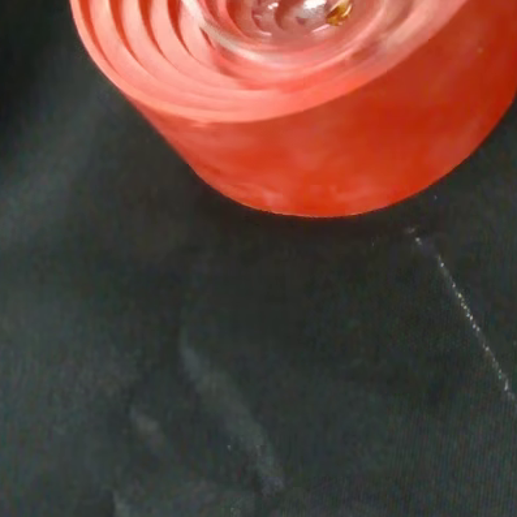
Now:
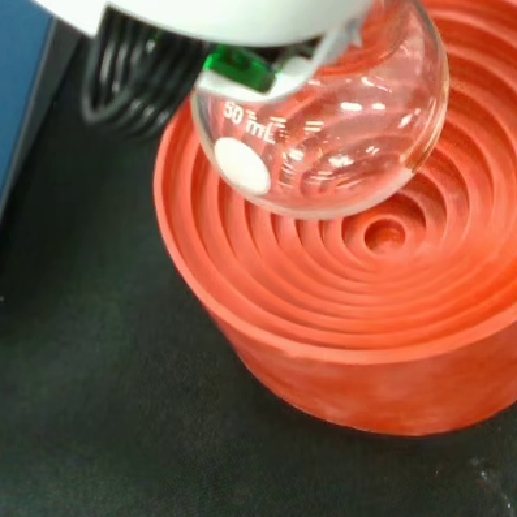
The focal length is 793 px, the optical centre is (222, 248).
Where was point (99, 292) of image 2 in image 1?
[53, 121]
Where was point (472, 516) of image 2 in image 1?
[407, 279]
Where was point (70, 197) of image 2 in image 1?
[21, 34]
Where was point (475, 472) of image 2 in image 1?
[410, 238]
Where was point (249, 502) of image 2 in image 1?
[200, 293]
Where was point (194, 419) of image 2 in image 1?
[147, 227]
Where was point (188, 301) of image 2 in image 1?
[137, 118]
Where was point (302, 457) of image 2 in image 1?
[248, 247]
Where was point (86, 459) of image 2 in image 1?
[50, 273]
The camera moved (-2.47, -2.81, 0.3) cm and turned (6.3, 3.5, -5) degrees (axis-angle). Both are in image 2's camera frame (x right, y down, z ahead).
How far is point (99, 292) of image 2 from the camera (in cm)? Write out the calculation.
Match in image 1: (53, 121)
Lens distortion: small
Without the rotation = (53, 121) rotated by (-6.3, -3.5, 5) degrees = (12, 192)
Parallax in y = 192 − 292 = -100 px
Pixels from centre = 192 − 248 = -56 px
Depth = (focal length × move down − pixels from centre × move ahead) / parallax = (793 × (-2.81) − (-56) × 0.3) / (-100) = (-2228.33 − (-16.8)) / (-100) = -2211.53 / (-100) = 22.1 cm
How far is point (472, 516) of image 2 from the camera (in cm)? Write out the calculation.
Match in image 1: (407, 279)
Lens distortion: small
Without the rotation = (407, 279) rotated by (-6.3, -3.5, 5) degrees = (351, 380)
Parallax in y = 380 − 516 = -136 px
Pixels from centre = 380 − 248 = 132 px
Depth = (focal length × move down − pixels from centre × move ahead) / parallax = (793 × (-2.81) − 132 × 0.3) / (-136) = (-2228.33 − 39.6) / (-136) = -2267.93 / (-136) = 16.7 cm
